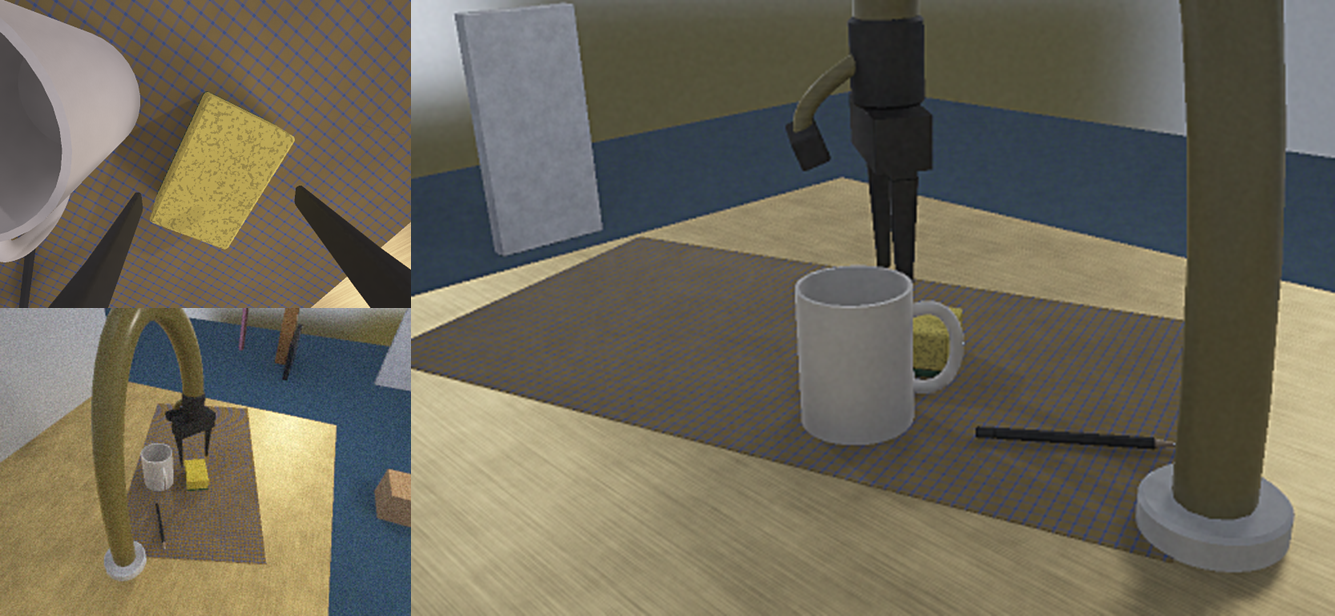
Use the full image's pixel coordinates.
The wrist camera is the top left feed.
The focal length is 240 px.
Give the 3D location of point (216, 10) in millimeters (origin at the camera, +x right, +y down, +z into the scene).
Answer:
(6, -91, 158)

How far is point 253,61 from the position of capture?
16.9 centimetres

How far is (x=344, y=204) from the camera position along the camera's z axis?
0.21m

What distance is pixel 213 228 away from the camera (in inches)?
6.49

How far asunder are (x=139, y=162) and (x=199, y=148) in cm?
6.5

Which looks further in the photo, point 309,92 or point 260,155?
point 309,92

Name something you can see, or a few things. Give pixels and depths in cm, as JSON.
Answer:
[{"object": "pencil", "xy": [26, 282], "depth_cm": 21.0}, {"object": "mug", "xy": [20, 119], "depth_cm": 16.0}, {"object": "sponge", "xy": [219, 171], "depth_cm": 15.2}]

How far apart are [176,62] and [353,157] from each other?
0.506 ft

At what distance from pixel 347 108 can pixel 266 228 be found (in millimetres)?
116

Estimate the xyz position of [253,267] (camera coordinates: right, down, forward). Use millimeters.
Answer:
(45, 108, 227)

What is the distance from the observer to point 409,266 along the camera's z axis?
0.779 feet

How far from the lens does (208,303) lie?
0.785ft

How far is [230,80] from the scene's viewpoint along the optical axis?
6.78 inches

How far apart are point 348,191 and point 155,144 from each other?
164 millimetres

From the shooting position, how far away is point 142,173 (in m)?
0.19

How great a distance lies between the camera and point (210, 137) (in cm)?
14.4
